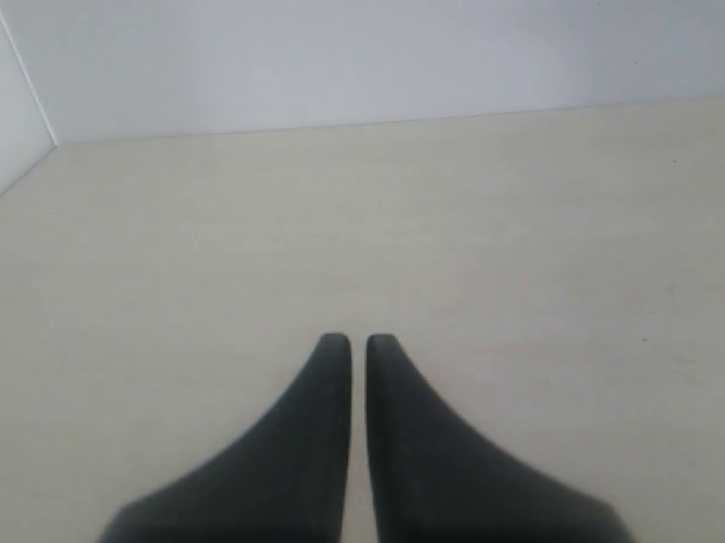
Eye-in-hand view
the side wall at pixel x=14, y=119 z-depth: 642mm
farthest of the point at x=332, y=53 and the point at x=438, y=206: the point at x=332, y=53
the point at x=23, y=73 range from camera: 647mm
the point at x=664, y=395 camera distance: 323mm
